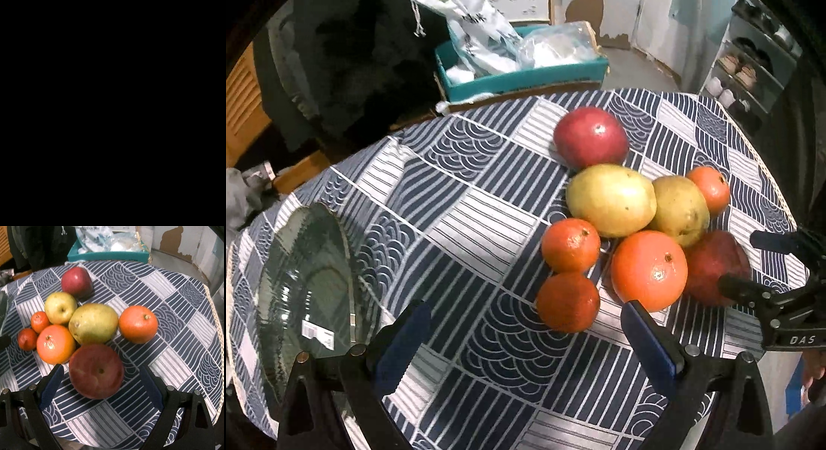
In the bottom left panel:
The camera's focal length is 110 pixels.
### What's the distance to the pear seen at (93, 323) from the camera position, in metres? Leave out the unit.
0.133

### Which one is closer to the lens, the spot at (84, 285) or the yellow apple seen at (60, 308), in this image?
yellow apple seen at (60, 308)

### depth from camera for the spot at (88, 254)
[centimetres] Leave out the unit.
32.3

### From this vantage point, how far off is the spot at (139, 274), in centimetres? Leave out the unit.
22.1

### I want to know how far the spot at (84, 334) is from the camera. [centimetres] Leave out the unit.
13.3

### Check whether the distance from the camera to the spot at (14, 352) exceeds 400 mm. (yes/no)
no

